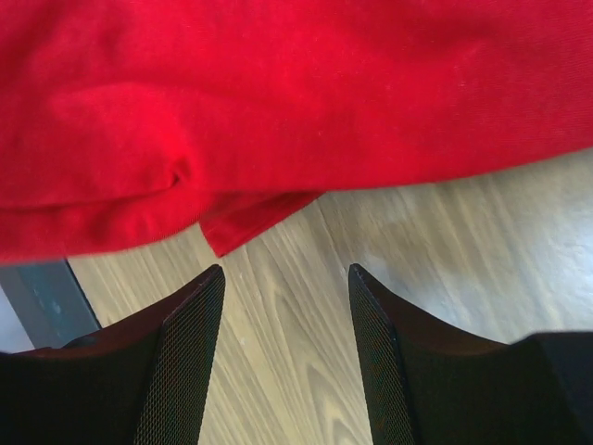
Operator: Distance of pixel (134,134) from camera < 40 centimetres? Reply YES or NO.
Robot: YES
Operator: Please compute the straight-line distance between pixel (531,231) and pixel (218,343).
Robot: 185 millimetres
